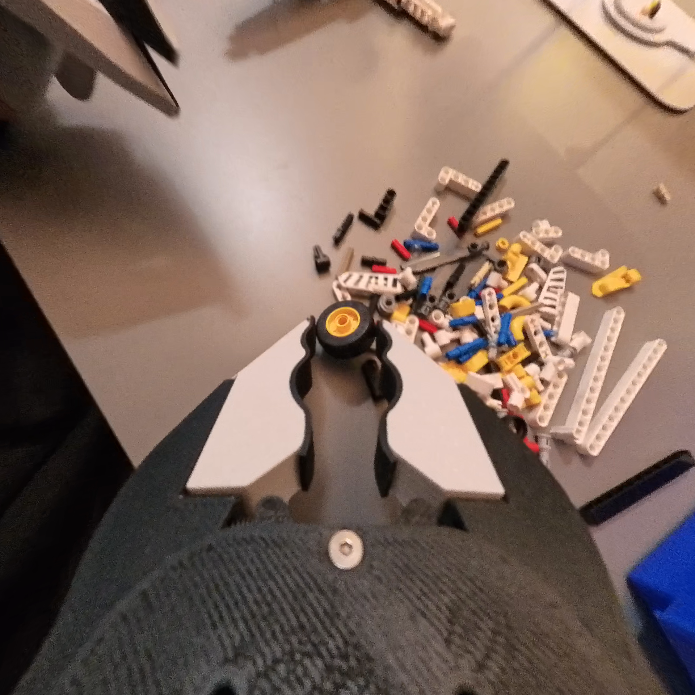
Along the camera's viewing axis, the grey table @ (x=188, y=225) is 17.4 centimeters out.
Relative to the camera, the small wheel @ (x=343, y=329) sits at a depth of 14.4 centimeters.
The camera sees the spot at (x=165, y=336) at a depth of 15.5 centimeters.
